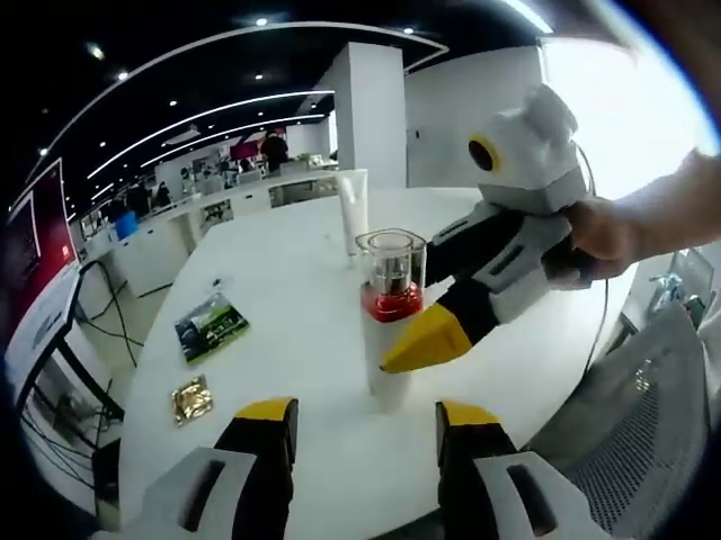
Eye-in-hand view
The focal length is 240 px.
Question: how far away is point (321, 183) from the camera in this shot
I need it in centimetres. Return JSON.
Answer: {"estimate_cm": 310.9}

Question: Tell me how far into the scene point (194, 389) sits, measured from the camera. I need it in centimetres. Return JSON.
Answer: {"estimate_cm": 22.8}

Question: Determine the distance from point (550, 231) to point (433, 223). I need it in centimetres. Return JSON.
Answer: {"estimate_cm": 62.4}

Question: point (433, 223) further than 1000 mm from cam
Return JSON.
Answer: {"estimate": false}

